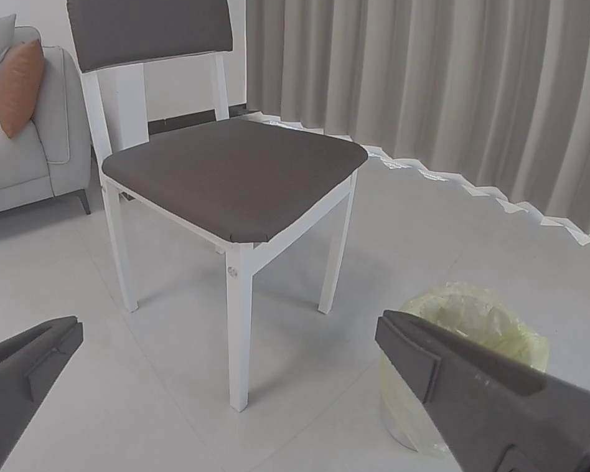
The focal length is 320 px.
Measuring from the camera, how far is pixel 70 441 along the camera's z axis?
0.480m

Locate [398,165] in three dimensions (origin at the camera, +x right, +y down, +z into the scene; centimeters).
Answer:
(54.5, -34.5, 165.2)

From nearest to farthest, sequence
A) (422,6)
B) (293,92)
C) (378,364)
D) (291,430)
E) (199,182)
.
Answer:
(199,182), (291,430), (378,364), (422,6), (293,92)

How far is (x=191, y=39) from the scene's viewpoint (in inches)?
22.08

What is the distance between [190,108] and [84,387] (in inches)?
71.46

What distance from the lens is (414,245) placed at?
1.104 meters

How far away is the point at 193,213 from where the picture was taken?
0.416 metres

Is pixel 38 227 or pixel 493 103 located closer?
pixel 38 227

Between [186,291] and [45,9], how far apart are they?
150.3 cm

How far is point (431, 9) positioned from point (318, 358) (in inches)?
60.03

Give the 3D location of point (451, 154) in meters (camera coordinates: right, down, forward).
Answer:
(0.786, -0.367, 1.527)

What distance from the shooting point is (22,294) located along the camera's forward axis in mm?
711

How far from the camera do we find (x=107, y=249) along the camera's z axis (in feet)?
3.037

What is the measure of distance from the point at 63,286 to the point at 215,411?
552 millimetres

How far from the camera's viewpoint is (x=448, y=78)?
4.373 ft

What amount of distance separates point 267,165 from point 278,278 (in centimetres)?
48.9

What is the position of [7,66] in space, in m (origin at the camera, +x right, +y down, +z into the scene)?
(-0.828, -0.464, 0.604)

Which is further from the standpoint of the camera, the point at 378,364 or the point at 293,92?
the point at 293,92

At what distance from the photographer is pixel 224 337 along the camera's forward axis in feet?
2.469

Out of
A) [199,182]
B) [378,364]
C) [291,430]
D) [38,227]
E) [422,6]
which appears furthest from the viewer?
[422,6]

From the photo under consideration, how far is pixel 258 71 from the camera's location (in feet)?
6.941

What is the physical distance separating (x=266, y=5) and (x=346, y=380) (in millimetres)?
2136
